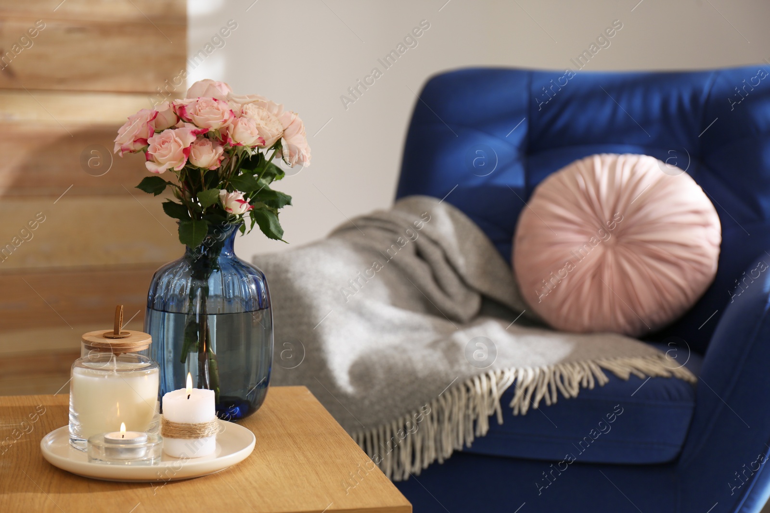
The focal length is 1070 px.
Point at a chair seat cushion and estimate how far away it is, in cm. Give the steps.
Pixel: (602, 422)
Edges: (464, 450), (695, 404)
Span in pixels = √((695 - 464)² + (450 - 404)²) = 236 px
Actual span ≈ 39.3 cm
Distance = focal length · actual span / span in pixels = 1070 · 39.3 / 236 = 178.2 cm
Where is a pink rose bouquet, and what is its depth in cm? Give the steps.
Pixel: (217, 157)
Edges: (115, 138), (306, 165)
Span in pixels = √((306 - 115)² + (165 - 138)²) = 193 px
Actual span ≈ 24.6 cm
Distance = focal length · actual span / span in pixels = 1070 · 24.6 / 193 = 136.4 cm
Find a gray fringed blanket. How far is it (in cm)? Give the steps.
Pixel: (427, 334)
Edges: (273, 297), (691, 378)
Span in pixels = √((691 - 273)² + (378 - 297)²) = 426 px
Actual span ≈ 77.6 cm
Distance = focal length · actual span / span in pixels = 1070 · 77.6 / 426 = 194.9 cm
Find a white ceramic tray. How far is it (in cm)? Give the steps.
Pixel: (157, 472)
Edges: (43, 457), (250, 454)
Span in pixels = √((250 - 43)² + (457 - 454)²) = 207 px
Actual span ≈ 24.1 cm
Distance = focal length · actual span / span in pixels = 1070 · 24.1 / 207 = 124.6 cm
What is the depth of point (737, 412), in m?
1.73
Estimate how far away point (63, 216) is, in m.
2.64
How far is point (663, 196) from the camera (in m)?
2.07
